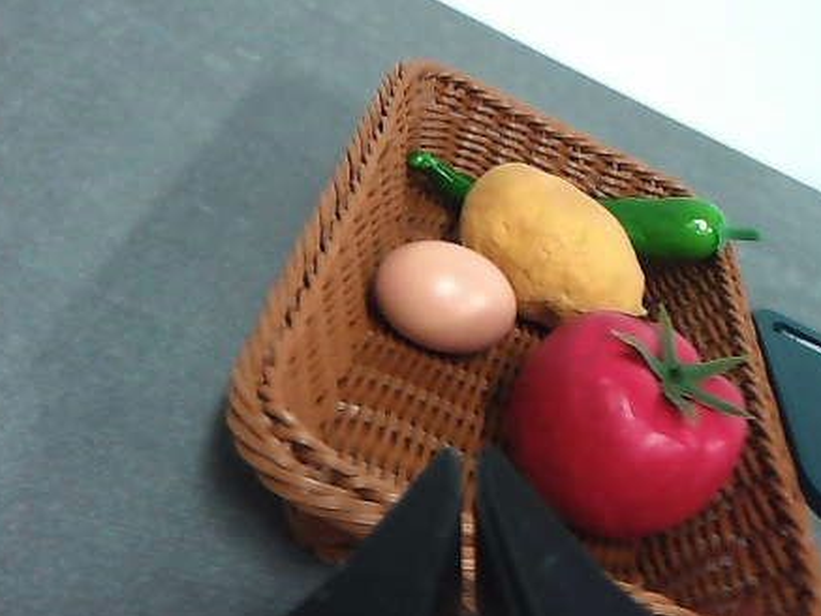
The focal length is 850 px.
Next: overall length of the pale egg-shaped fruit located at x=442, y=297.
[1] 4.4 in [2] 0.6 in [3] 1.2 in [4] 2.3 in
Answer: 4
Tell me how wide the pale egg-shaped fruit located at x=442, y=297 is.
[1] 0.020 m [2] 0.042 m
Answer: 2
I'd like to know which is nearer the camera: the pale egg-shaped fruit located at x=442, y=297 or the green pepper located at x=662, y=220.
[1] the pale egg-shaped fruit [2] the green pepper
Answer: 1
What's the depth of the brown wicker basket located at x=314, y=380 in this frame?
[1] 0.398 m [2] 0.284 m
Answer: 2
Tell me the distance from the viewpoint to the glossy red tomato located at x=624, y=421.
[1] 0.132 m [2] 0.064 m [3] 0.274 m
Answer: 3
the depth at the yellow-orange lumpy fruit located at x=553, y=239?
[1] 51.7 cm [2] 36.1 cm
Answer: 2
